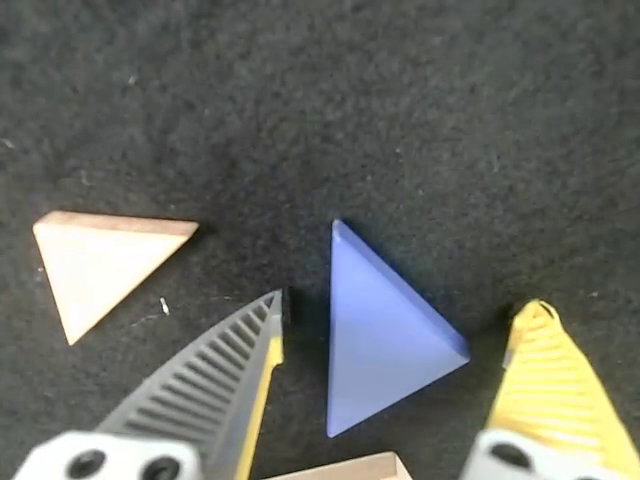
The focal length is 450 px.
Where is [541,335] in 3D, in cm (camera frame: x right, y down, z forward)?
(5.0, 2.2, 9.8)

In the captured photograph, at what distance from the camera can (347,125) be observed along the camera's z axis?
87 mm

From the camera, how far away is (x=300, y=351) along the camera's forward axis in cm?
11.7

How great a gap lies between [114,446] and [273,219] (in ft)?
0.166

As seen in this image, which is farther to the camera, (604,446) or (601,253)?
(601,253)

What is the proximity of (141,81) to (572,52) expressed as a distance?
0.077 metres

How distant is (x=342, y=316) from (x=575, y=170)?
0.056 meters

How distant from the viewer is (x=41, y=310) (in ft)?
0.386

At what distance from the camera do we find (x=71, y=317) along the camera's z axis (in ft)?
0.363

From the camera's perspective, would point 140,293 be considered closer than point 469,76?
No

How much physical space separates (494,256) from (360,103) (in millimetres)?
44

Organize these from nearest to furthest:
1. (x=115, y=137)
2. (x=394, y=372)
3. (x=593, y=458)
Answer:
(x=593, y=458) < (x=115, y=137) < (x=394, y=372)

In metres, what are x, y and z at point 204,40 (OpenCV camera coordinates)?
(-0.019, -0.035, 0.082)

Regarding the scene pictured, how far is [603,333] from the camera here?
0.348ft

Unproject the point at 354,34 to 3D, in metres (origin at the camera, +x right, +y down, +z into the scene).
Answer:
(0.008, -0.035, 0.079)

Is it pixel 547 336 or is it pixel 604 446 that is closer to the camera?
pixel 604 446

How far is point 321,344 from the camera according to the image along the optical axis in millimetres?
115

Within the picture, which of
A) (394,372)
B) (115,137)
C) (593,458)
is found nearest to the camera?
(593,458)

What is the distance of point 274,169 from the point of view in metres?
0.093

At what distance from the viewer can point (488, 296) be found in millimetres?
104

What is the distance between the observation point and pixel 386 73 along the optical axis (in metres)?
0.082

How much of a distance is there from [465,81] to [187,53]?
0.050 m
